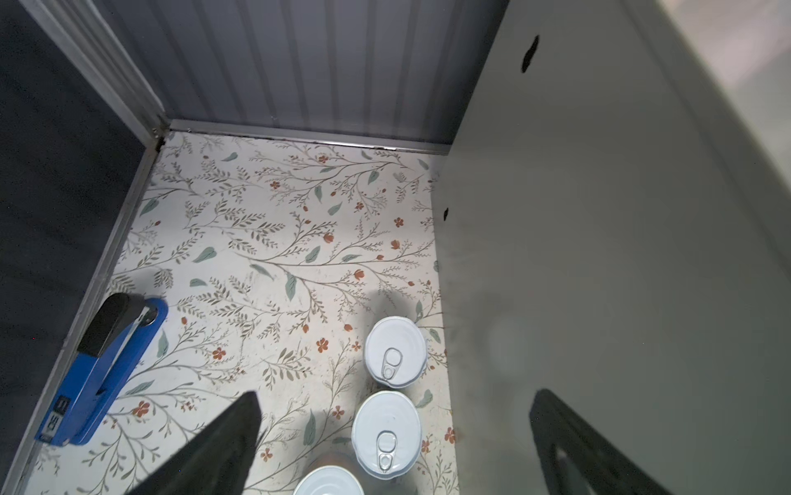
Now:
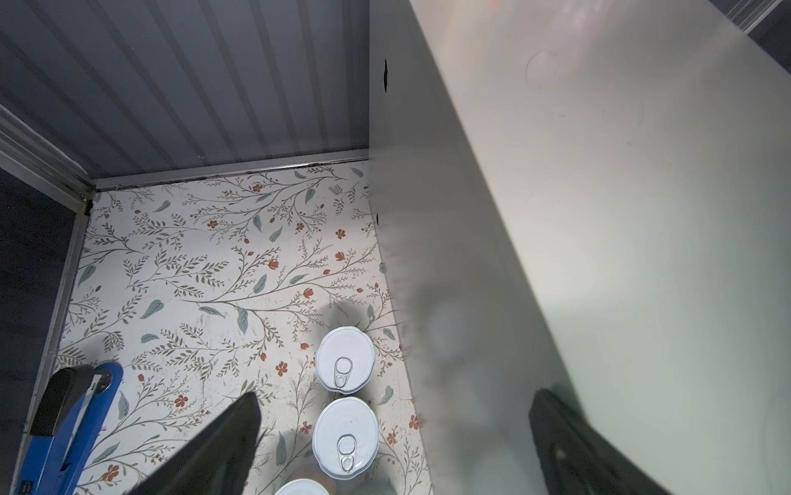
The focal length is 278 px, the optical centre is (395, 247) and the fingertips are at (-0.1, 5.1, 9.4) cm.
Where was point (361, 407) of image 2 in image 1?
[406, 405]
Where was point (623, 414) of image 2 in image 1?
out of view
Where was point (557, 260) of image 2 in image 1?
out of view
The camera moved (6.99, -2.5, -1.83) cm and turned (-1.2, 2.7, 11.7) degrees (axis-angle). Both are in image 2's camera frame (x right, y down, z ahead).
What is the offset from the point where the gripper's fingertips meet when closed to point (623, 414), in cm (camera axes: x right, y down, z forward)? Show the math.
In image 1: out of view, so can't triangulate
Depth ≈ 8.0 cm
Right of the camera ≈ 6.6 cm
Down from the camera ≈ 4.5 cm
From the fingertips = (right, down, depth) − fingertips = (6.6, 4.5, 8.0) − (-0.1, 5.1, 9.4) = (6.7, -0.6, -1.4) cm
Between the fingers? no
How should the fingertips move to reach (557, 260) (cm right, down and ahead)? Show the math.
In image 1: out of view, so can't triangulate
Depth ≈ 9.8 cm
Right of the camera = (x − centre x) × depth / focal length = (557 − 395) × 9.8 / 278 = 5.7 cm
Down from the camera = (y − centre y) × depth / focal length = (260 − 247) × 9.8 / 278 = 0.5 cm
From the fingertips = (right, down, depth) − fingertips = (5.7, 0.5, 9.8) − (-0.1, 5.1, 9.4) = (5.8, -4.6, 0.4) cm
Between the fingers? no
